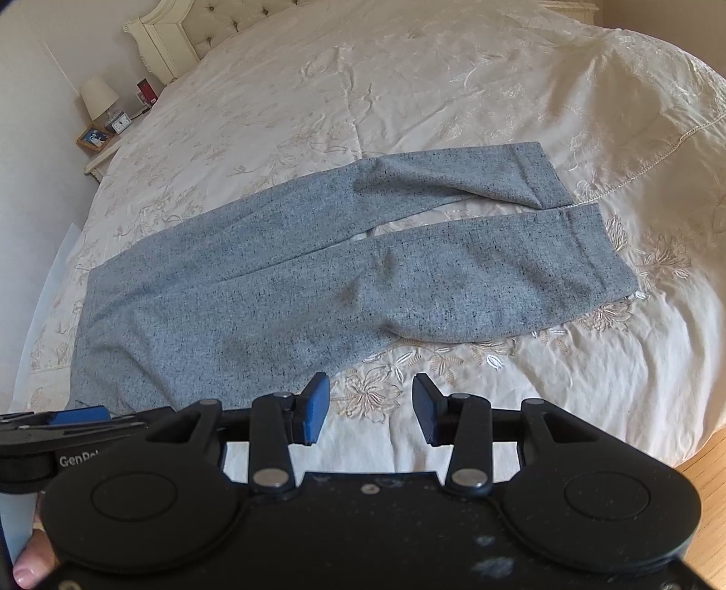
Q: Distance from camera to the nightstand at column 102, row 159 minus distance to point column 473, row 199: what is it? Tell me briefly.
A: It's 87.8 cm farther away.
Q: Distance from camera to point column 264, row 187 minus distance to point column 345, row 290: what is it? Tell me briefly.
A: It's 14.0 cm farther away.
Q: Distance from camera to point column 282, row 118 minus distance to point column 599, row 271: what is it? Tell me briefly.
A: It's 33.9 cm farther away.
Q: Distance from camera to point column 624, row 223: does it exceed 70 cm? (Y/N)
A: N
